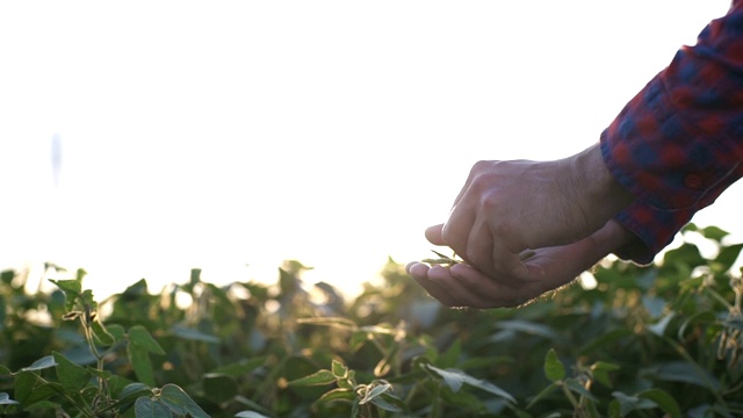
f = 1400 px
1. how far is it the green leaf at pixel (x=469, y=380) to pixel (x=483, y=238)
Roughly 15 cm.
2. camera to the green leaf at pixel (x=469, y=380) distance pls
Roughly 122 cm.
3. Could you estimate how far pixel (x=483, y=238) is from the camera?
Roughly 114 cm.
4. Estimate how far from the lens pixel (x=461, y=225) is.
Roughly 116 cm.
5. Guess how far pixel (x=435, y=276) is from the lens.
Roughly 120 cm.
